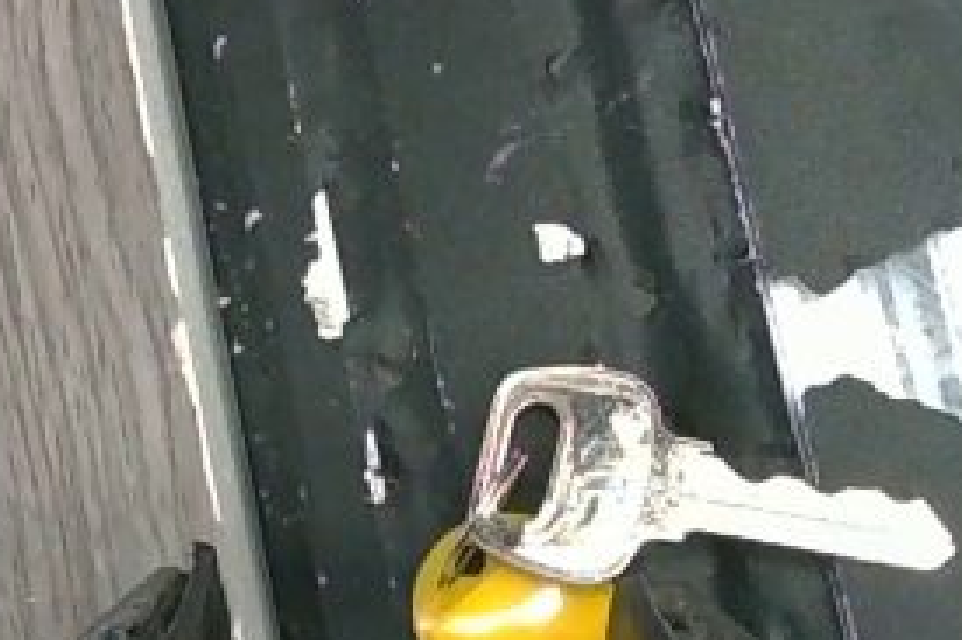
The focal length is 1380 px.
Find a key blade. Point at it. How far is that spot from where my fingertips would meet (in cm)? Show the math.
Where the fingertips would meet: at (426, 611), depth ≈ 14.9 cm
Key blade: at (708, 498), depth ≈ 15.4 cm
Ahead = object depth − fingertip depth = 15.4 − 14.9 = 0.5 cm
Right of the fingertips ≈ 3.1 cm
Down from the fingertips ≈ -1.2 cm
Total distance = √(ahead² + right² + down²) = √(0.5² + 3.1² + (-1.2)²) = 3.4 cm
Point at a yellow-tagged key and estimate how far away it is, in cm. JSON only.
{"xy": [512, 638], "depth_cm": 15.2}
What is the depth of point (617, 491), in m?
0.15
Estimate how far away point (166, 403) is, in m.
0.17
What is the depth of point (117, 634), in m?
0.12
